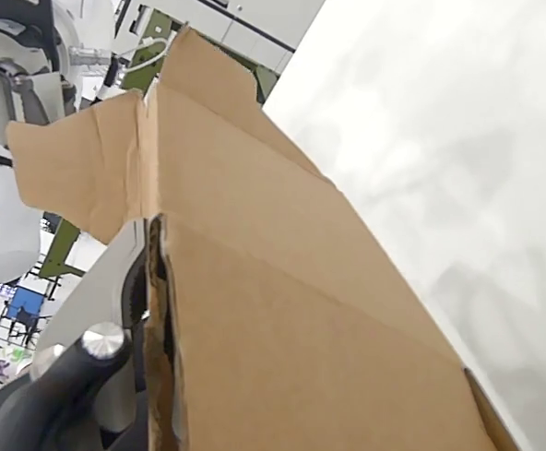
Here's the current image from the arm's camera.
<question>How far away does pixel [488, 285] sit from the point where this was shot? I need it in m. Digits only.</question>
<answer>0.232</answer>
<question>Determine the distance from pixel [456, 36] to pixel [468, 227]. I need it in m. Digits only.</question>
<answer>0.139</answer>
<question>What distance is pixel [342, 424] from the camera at? I need it in m. Digits only.</question>
<answer>0.075</answer>
<question>Compute the depth difference, pixel [456, 36] minus pixel [468, 227]. I need it in m. Digits only.</question>
<answer>0.057</answer>
